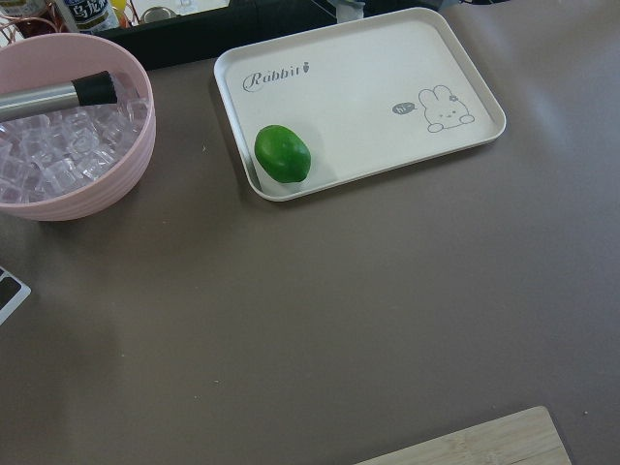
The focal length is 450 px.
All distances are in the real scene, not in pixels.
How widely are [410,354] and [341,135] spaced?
0.255m

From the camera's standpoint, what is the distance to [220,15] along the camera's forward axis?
545 mm

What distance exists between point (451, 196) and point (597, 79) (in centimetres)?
26.7

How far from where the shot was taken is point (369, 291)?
0.445 metres

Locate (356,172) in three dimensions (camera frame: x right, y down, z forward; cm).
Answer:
(5.1, -6.9, 50.1)

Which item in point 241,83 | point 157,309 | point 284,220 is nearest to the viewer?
point 157,309

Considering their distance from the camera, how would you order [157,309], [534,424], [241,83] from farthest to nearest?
[241,83] > [157,309] > [534,424]

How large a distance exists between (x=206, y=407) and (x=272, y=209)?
0.204m

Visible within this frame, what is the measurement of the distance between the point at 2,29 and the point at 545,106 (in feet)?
2.329

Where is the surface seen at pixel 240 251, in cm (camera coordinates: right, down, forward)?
(-7.1, 1.7, 46.1)

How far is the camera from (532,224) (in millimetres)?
478

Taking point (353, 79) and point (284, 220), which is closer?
point (284, 220)

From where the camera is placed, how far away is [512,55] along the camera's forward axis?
579 mm

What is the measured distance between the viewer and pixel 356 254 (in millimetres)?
461

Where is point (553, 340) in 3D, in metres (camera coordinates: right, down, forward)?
(0.230, 0.100, 0.427)

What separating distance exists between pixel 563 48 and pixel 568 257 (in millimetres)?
300

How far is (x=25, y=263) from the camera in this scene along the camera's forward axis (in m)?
0.452

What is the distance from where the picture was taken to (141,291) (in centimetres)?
44.2

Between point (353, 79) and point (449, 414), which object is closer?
point (449, 414)

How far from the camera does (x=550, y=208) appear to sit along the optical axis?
1.595 ft

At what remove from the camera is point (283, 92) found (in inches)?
21.55

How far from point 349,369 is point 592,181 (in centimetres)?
34.5

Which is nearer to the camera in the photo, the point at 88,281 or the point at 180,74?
the point at 88,281
